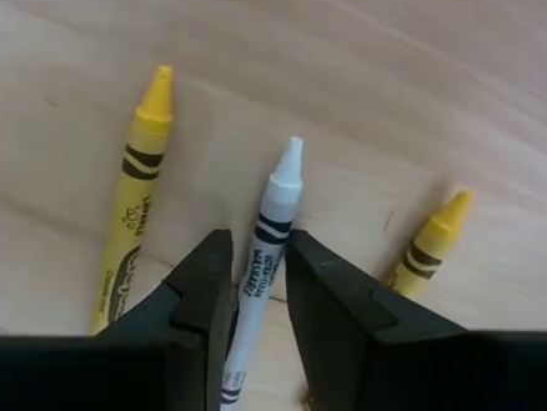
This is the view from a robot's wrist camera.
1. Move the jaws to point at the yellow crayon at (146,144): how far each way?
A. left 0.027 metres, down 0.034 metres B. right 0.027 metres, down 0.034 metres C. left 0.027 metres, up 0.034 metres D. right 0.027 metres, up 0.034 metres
C
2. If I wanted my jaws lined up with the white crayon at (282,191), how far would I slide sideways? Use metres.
right 0.002 metres
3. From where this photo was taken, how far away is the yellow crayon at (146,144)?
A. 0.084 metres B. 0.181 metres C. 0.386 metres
A
